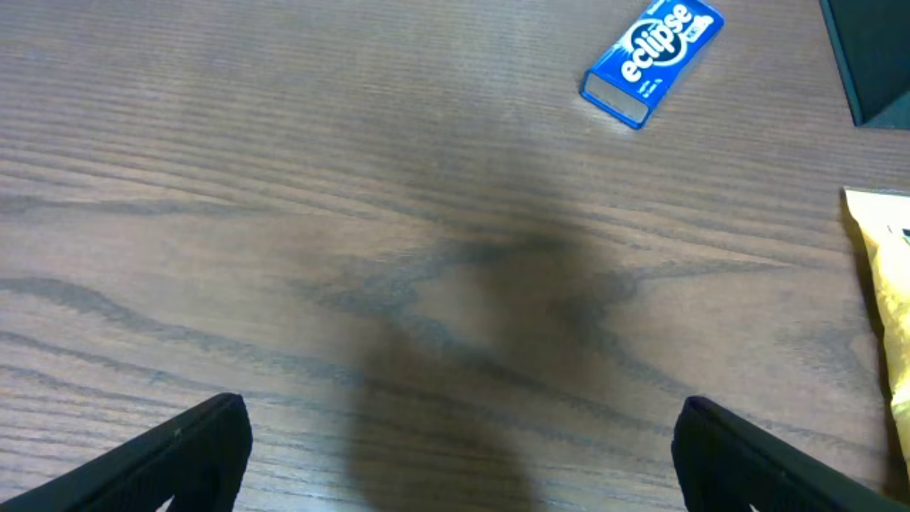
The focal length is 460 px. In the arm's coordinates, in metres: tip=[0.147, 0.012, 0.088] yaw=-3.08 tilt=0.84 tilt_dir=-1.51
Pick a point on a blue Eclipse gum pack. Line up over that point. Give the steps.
Blue Eclipse gum pack: pixel (627, 83)
Where the gripper would land: (455, 431)
Gap right in the image ≈ 0.083 m
Gap up in the image ≈ 0.160 m
Image right, in the arm's axes = (cos(yaw), sin(yaw)) = (cos(-3.08), sin(-3.08)) = (-0.998, -0.062)
Image up, in the arm's axes = (-sin(yaw), cos(yaw)) = (0.062, -0.998)
Move = gap right × image right + gap up × image up = 0.083 × (-0.998, -0.062) + 0.160 × (0.062, -0.998) = (-0.073, -0.165) m
New position = tip + move = (0.147, 0.012) + (-0.073, -0.165) = (0.074, -0.153) m
Length of the move = √((-0.073)² + (-0.165)²) = 0.180 m
Lined up to begin with (within 0.02 m)? 0.180 ≥ 0.02, so no
